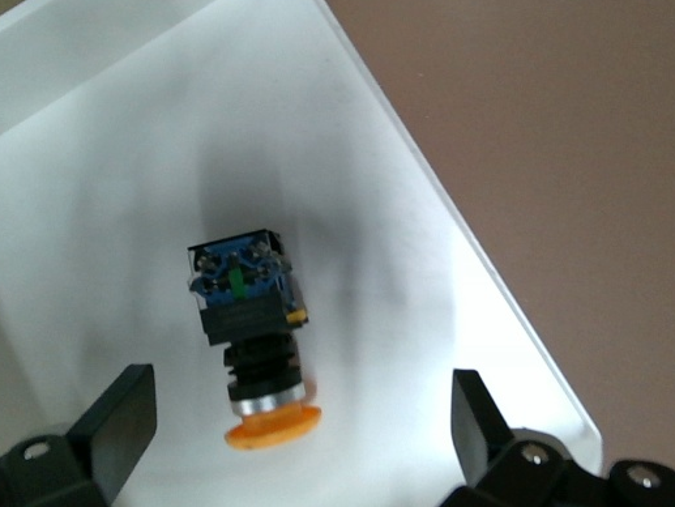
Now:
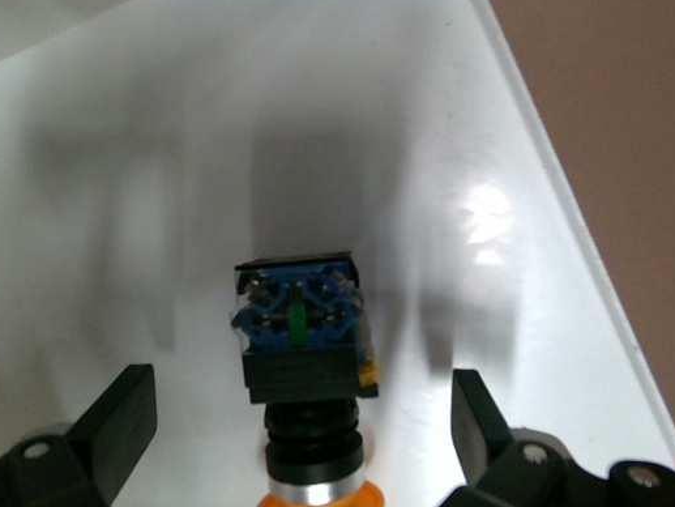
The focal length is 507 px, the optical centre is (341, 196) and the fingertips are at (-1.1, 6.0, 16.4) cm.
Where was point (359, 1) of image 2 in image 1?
[261, 53]
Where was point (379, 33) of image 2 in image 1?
[278, 73]
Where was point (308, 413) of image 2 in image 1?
[253, 346]
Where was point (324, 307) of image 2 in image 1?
[255, 268]
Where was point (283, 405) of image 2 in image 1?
[234, 343]
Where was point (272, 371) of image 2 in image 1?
[222, 319]
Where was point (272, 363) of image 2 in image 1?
[221, 313]
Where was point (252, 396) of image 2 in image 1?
[210, 339]
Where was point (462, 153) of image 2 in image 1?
[351, 149]
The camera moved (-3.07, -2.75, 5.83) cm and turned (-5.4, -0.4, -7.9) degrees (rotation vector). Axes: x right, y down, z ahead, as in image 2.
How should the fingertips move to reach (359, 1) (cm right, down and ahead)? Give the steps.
In image 1: (261, 53)
Lens distortion: small
Without the rotation = (261, 53) rotated by (5.4, 0.4, 7.9) degrees = (286, -10)
Parallax in x = 286 - 359 = -73 px
Pixels from centre = 286 - 341 = -55 px
Depth = (focal length * move right - pixels from centre * move ahead) / parallax = (507 * (-3.07) - (-55) * 5.83) / (-73) = (-1556.49 - (-320.65)) / (-73) = -1235.84 / (-73) = 16.9 cm
Right of the camera = (x - centre x) * depth / focal length = (359 - 341) * 16.9 / 507 = 0.6 cm
Down from the camera = (y - centre y) * depth / focal length = (1 - 196) * 16.9 / 507 = -6.5 cm
From the fingertips = (right, down, depth) - fingertips = (0.6, -6.5, 16.9) - (-1.1, 6.0, 16.4) = (1.7, -12.5, 0.5) cm
Is that point where the fingertips would close? no
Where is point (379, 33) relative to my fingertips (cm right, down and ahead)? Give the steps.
In image 1: (278, 73)
Lens distortion: small
Without the rotation = (278, 73) rotated by (5.4, 0.4, 7.9) degrees = (301, 14)
Parallax in x = 301 - 379 = -78 px
Pixels from centre = 301 - 341 = -40 px
Depth = (focal length * move right - pixels from centre * move ahead) / parallax = (507 * (-3.07) - (-40) * 5.83) / (-78) = (-1556.49 - (-233.2)) / (-78) = -1323.29 / (-78) = 17.0 cm
Right of the camera = (x - centre x) * depth / focal length = (379 - 341) * 17.0 / 507 = 1.3 cm
Down from the camera = (y - centre y) * depth / focal length = (33 - 196) * 17.0 / 507 = -5.5 cm
From the fingertips = (right, down, depth) - fingertips = (1.3, -5.5, 17.0) - (-1.1, 6.0, 16.4) = (2.4, -11.5, 0.6) cm
Is that point where the fingertips would close? no
